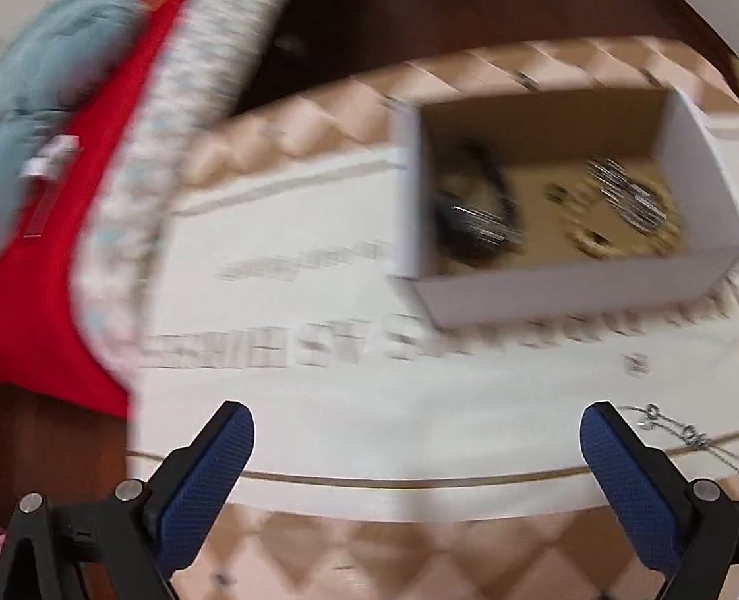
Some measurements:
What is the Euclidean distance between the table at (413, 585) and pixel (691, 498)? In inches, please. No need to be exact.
7 inches
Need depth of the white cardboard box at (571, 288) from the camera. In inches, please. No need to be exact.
7 inches
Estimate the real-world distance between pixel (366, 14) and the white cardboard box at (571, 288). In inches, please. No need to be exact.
59 inches
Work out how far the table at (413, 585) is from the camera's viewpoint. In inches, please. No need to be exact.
7 inches
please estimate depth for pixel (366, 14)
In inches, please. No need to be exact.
49 inches
